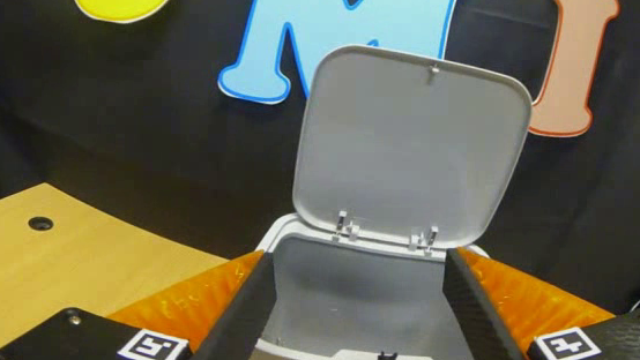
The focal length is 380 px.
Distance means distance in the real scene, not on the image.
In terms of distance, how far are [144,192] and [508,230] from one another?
0.685 metres

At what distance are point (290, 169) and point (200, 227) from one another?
24.4 cm

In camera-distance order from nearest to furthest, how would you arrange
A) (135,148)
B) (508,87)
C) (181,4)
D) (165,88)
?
1. (508,87)
2. (181,4)
3. (165,88)
4. (135,148)

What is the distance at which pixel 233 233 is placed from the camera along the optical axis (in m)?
0.669

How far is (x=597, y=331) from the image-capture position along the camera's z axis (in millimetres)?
69

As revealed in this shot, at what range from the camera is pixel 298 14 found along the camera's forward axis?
1.561 feet

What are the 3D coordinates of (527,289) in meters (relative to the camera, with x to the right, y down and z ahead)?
(0.072, 0.049, 0.113)

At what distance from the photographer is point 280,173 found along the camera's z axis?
1.939 feet

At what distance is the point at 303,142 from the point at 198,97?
319mm

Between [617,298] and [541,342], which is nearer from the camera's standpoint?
[541,342]

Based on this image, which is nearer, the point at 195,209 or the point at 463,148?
the point at 463,148

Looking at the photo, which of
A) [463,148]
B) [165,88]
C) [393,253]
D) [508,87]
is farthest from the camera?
[165,88]

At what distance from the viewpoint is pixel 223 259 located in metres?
0.707

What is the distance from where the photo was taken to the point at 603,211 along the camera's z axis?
556 mm

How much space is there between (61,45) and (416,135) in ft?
2.272

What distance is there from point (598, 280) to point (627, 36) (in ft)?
1.855

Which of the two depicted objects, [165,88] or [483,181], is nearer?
[483,181]

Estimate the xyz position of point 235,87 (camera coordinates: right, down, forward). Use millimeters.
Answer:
(-133, -156, 535)

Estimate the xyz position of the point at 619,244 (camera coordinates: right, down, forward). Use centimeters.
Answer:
(58.6, 19.4, 55.5)

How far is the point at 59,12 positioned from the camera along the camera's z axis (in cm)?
52.0

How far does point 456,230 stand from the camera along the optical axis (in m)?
0.341

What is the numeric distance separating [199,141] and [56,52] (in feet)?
1.271

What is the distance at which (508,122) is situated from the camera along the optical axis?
277 mm
